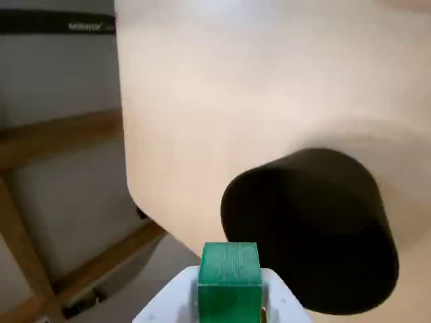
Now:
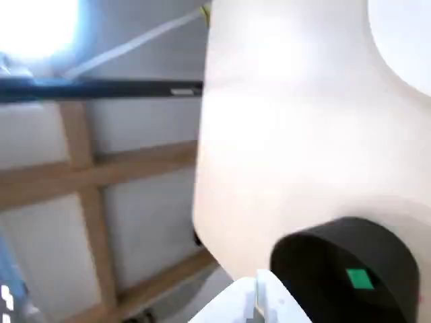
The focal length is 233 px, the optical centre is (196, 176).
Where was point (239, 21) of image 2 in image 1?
out of view
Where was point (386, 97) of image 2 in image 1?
out of view
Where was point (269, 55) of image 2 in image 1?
out of view
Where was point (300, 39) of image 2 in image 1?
out of view
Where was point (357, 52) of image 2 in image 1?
out of view
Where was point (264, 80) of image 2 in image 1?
out of view
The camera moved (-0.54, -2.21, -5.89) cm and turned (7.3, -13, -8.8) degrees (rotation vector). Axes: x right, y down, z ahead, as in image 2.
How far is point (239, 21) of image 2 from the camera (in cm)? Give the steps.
Match in image 1: out of view, so can't triangulate
Depth by eye: about 30.1 cm
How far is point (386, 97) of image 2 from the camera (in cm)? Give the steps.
Match in image 1: out of view, so can't triangulate
Depth by eye: about 20.0 cm
